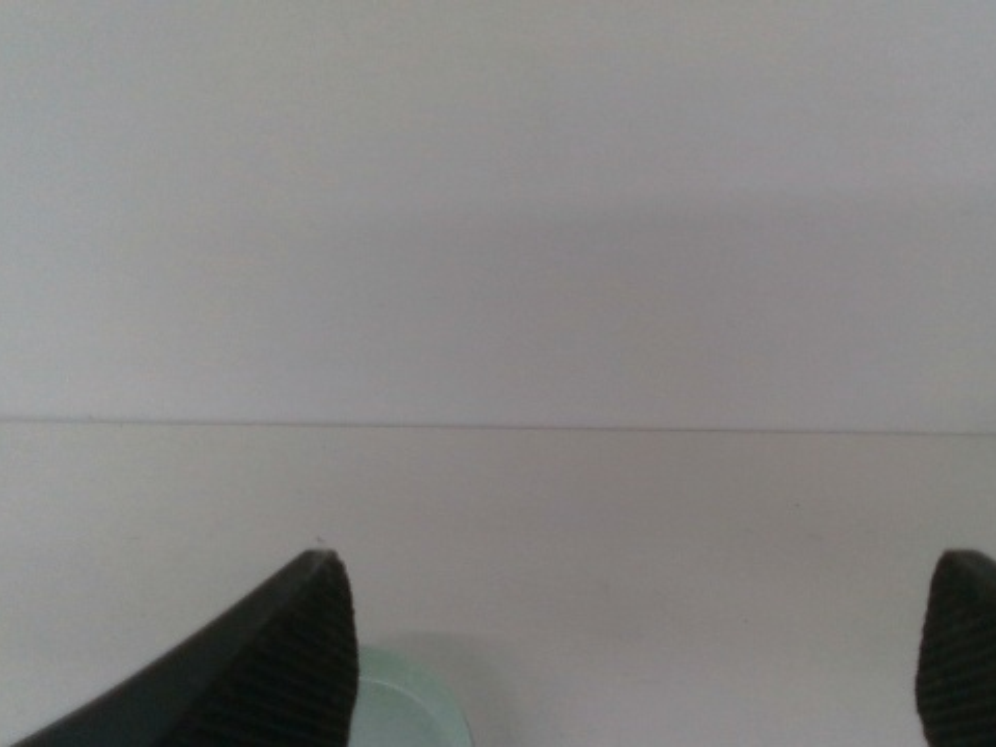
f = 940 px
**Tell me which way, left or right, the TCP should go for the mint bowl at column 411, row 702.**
left

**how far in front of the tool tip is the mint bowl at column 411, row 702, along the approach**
approx. 30.8 centimeters

